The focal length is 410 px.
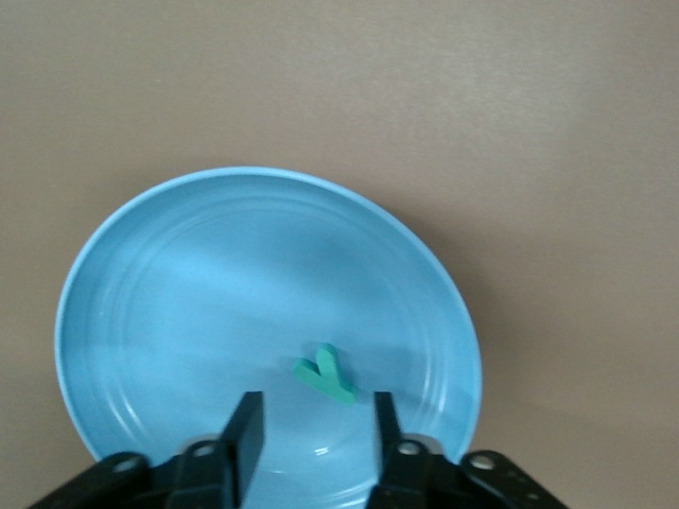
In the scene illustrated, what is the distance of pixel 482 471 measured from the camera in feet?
0.34

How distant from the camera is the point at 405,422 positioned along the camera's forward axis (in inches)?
8.01

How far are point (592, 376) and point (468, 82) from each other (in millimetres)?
152

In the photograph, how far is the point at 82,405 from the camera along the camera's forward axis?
201mm

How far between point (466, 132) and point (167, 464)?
0.16 m

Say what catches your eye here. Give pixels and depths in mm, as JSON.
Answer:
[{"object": "blue plate", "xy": [191, 276], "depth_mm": 196}]

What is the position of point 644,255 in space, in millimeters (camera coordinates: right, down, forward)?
(135, -2, 183)

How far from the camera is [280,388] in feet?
0.69

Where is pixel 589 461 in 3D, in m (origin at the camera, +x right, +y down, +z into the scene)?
(0.129, 0.106, 0.213)

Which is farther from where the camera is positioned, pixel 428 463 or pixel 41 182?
pixel 41 182

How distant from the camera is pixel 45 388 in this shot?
229 mm

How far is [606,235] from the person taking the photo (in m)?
0.18

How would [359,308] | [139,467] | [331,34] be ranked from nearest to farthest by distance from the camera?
[139,467], [331,34], [359,308]

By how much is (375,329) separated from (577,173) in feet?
0.37

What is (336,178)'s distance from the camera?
0.608 feet

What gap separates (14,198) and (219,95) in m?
0.12

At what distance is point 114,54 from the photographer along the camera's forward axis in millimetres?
179

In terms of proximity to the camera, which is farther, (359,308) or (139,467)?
(359,308)
